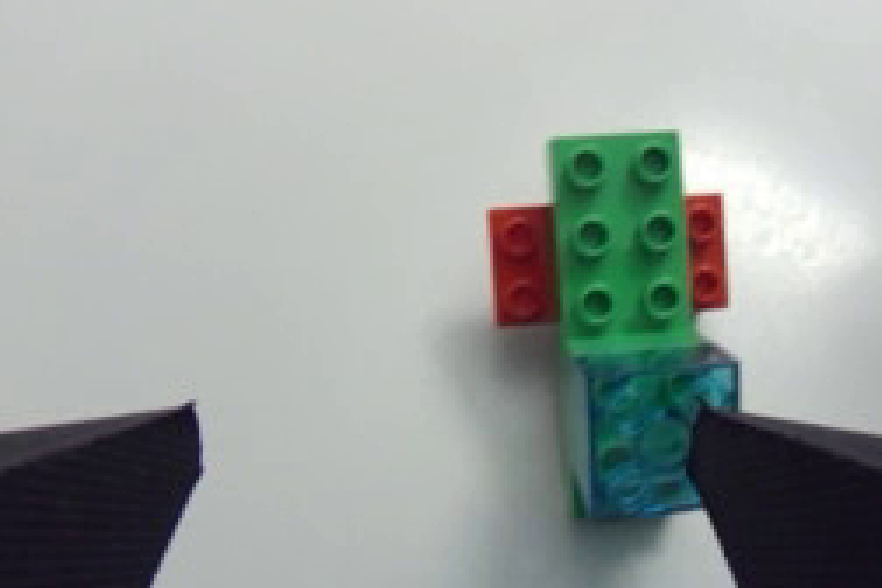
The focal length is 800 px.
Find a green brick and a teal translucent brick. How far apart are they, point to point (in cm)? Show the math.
Green brick: at (621, 190), depth ≈ 18.0 cm
Teal translucent brick: at (635, 390), depth ≈ 14.8 cm
Offset in the image plane ≈ 4.0 cm
Depth offset = 18.0 − 14.8 = 3.2 cm
Distance = √(offset in the image plane² + depth offset²) = √(4.0² + 3.2²) = 5.1 cm
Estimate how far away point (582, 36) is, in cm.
28.1
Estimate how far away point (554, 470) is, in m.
0.21
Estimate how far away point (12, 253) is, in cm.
25.7
